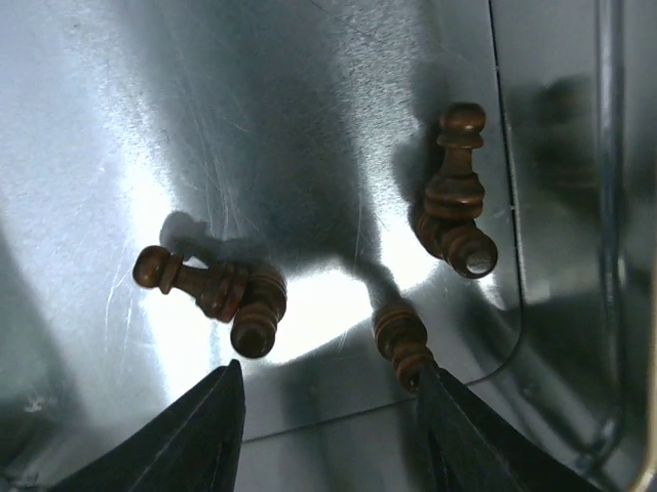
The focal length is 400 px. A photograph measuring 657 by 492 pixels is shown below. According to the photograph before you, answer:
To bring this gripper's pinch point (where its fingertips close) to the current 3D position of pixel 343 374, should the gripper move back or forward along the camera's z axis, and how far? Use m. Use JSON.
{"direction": "forward", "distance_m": 0.040}

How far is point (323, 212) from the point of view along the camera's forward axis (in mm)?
117

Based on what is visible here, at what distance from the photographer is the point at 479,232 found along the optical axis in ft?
0.322

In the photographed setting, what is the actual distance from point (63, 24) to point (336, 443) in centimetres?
14.9

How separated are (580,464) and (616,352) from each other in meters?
0.030

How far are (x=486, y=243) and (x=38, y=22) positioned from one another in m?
0.120

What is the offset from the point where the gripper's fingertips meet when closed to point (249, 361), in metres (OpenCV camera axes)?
(-0.027, 0.004, 0.035)

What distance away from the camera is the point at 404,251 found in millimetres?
122

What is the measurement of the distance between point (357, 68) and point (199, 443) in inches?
3.65

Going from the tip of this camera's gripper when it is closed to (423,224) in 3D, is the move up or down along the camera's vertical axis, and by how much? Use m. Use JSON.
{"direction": "up", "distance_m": 0.040}

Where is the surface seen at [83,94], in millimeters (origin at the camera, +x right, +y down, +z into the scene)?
(-63, -39, 102)

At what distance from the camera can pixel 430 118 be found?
0.110 m

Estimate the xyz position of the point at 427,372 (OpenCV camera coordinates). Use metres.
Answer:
(0.021, 0.027, 0.088)

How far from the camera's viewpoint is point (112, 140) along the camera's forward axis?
10.6 centimetres

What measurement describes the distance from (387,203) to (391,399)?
0.229ft

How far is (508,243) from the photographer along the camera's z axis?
124 mm

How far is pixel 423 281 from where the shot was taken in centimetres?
12.6

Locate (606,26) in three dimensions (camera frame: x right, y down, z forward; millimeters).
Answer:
(49, -40, 72)

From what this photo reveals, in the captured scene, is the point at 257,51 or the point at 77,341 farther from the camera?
the point at 77,341

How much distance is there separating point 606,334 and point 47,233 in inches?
5.77

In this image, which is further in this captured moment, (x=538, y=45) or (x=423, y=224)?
(x=423, y=224)

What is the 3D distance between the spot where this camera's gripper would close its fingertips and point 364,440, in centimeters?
6.1

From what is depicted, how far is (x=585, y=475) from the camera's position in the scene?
0.093 metres

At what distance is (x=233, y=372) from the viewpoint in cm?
8.6
